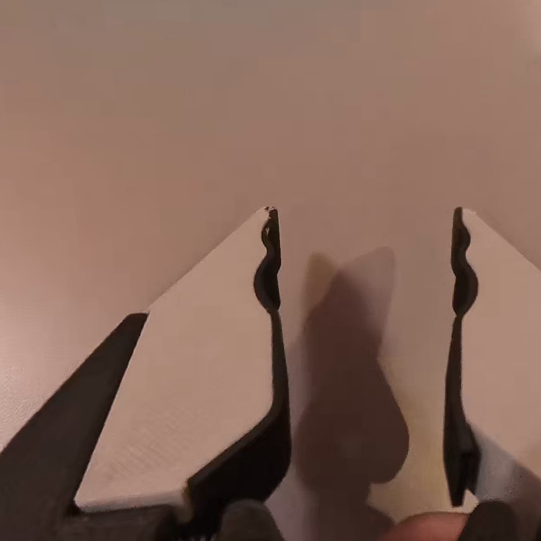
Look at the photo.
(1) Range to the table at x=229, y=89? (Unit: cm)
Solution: Roughly 20.5 cm from the viewpoint.
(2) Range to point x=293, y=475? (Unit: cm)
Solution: Roughly 15.2 cm from the viewpoint.
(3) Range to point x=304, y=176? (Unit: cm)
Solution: Roughly 19.0 cm from the viewpoint.
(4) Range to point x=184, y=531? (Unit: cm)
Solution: Roughly 6.9 cm from the viewpoint.
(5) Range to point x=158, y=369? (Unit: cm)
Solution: Roughly 8.6 cm from the viewpoint.
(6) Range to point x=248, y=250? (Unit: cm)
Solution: Roughly 11.5 cm from the viewpoint.
